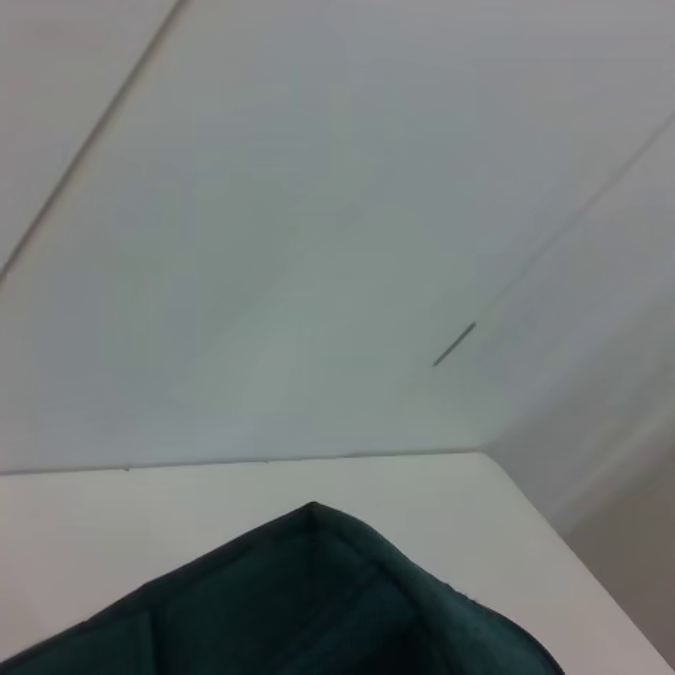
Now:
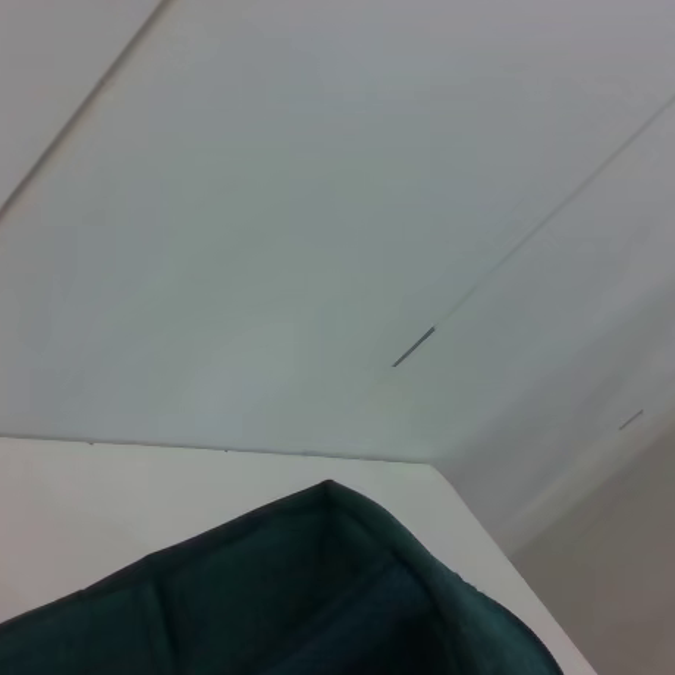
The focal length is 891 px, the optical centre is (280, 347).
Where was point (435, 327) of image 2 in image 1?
[473, 324]
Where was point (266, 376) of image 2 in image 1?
[299, 388]
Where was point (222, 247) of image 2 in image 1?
[241, 273]
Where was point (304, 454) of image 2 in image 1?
[346, 455]
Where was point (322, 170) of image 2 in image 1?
[339, 188]
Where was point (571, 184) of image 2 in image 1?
[610, 170]
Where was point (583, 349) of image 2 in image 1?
[634, 327]
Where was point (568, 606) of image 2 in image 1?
[632, 576]
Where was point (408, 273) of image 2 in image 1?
[441, 275]
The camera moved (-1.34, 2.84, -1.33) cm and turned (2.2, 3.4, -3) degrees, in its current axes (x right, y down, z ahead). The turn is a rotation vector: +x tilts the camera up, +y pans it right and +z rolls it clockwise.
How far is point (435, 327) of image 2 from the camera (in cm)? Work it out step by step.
In image 1: (473, 324)
Lens distortion: small
With the camera's turn undone = (473, 324) rotated by (-2.2, -3.4, 3) degrees = (418, 367)
Disparity in y = 367 - 327 = 40 px
Pixels from centre = 367 - 347 = 20 px
Depth = (focal length × move down - pixels from centre × move ahead) / disparity = (891 × 2.84 - 20 × (-1.33)) / 40 = (2530.44 - (-26.6)) / 40 = 2557.04 / 40 = 63.9 cm
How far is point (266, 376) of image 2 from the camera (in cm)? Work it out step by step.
In image 1: (299, 388)
Lens distortion: small
With the camera's turn undone = (299, 388) rotated by (-2.2, -3.4, 3) degrees = (243, 422)
Disparity in y = 422 - 376 = 46 px
Pixels from centre = 422 - 347 = 75 px
Depth = (focal length × move down - pixels from centre × move ahead) / disparity = (891 × 2.84 - 75 × (-1.33)) / 46 = (2530.44 - (-99.75)) / 46 = 2630.19 / 46 = 57.2 cm
